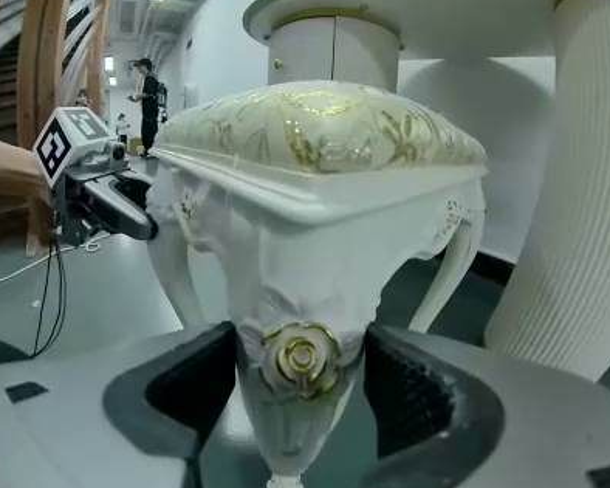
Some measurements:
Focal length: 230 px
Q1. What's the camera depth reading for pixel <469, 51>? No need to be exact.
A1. Maybe 0.48 m.

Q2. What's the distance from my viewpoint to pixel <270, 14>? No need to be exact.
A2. 0.43 m.

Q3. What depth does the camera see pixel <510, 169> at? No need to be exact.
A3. Pixel <510, 169> sits about 0.59 m away.

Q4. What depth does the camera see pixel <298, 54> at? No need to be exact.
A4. 0.46 m, roughly.

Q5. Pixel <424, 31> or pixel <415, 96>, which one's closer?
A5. It looks like pixel <424, 31> is nearer.

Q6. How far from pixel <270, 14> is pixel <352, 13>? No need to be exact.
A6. About 0.22 m.

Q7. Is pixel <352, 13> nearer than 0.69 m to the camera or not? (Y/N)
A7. Y.

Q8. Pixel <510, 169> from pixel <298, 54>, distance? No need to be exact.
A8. That's roughly 0.74 m.

